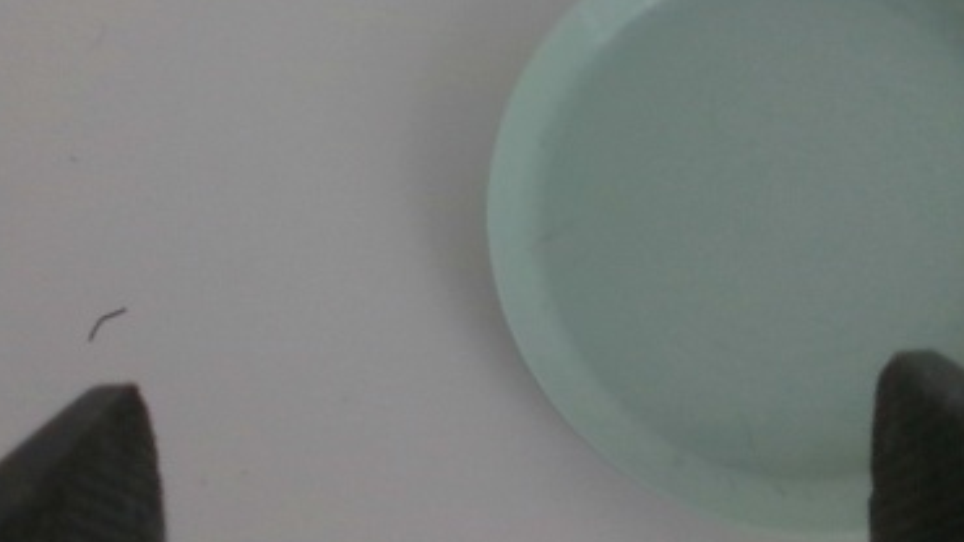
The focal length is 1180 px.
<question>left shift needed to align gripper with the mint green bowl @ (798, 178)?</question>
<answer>Nope.</answer>
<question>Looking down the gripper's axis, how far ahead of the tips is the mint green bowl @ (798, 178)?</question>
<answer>26.1 centimeters.</answer>
